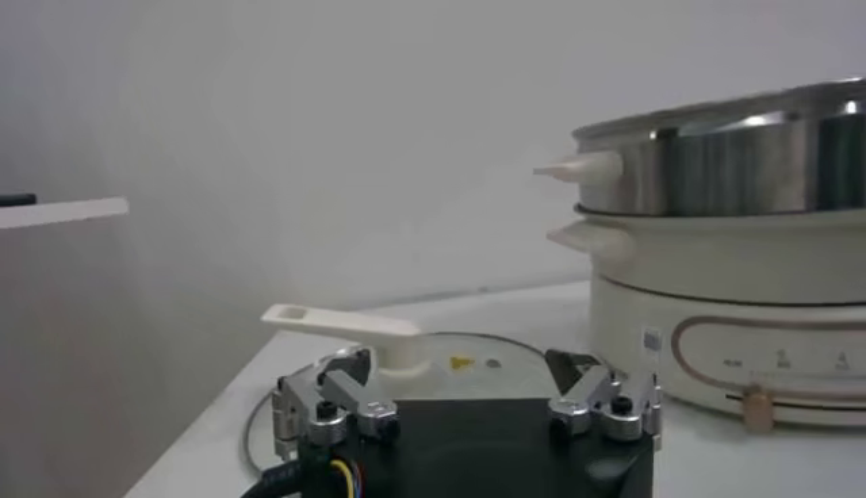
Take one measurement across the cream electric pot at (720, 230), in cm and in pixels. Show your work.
Real size ~ 20.3 cm
Opposite edges: (700, 105), (712, 406)
Size in the image = sqrt((712 - 700)**2 + (406 - 105)**2) = 301 px
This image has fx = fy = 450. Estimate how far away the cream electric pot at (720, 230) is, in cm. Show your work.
Depth = focal length * real size / size in the image = 450 * 20.3 / 301 = 30.3 cm
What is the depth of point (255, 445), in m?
0.36
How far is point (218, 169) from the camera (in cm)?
68.8
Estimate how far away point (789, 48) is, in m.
0.69
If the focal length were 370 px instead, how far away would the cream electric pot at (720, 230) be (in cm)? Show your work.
Depth = focal length * real size / size in the image = 370 * 20.3 / 301 = 25.0 cm
